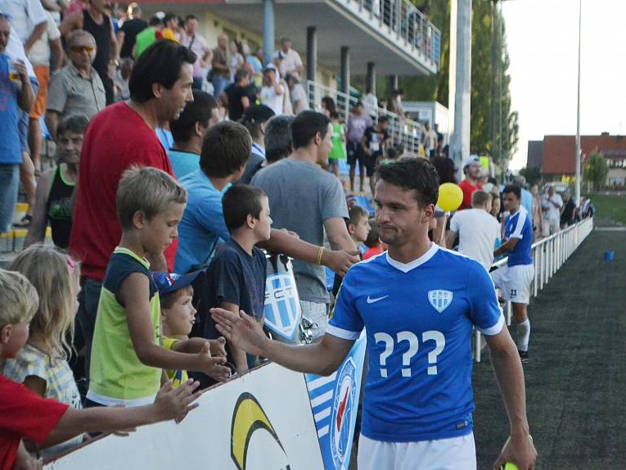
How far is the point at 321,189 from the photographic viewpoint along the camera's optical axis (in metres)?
6.31

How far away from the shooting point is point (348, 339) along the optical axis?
417 centimetres

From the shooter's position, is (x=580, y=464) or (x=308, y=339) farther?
(x=580, y=464)

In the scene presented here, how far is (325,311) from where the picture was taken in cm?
664

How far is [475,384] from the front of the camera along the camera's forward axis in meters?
10.6

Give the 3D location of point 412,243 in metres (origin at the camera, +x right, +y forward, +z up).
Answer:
(0.40, 3.98, -0.03)

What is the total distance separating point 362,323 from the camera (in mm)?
4164

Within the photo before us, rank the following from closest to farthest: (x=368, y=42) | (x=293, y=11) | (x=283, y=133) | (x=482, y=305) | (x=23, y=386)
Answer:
(x=23, y=386), (x=482, y=305), (x=283, y=133), (x=293, y=11), (x=368, y=42)

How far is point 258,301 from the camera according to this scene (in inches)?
216

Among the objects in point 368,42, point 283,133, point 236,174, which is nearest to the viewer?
point 236,174

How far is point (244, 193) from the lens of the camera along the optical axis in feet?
17.6

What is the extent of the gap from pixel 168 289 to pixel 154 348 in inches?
30.6

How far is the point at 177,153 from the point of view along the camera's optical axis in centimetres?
593

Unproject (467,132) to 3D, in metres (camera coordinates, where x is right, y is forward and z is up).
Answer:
(2.29, 14.63, 1.52)

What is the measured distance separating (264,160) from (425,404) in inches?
154

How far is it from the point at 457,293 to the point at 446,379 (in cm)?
35

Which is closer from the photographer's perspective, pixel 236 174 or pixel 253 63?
pixel 236 174

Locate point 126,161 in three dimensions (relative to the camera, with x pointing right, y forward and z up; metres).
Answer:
(-0.87, 4.61, 0.34)

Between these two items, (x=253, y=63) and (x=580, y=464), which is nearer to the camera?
(x=580, y=464)

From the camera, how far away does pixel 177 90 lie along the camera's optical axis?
4.77m

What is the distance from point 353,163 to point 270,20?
567 centimetres

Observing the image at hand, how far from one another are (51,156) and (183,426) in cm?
745

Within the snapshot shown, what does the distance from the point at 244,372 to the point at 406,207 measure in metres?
1.27
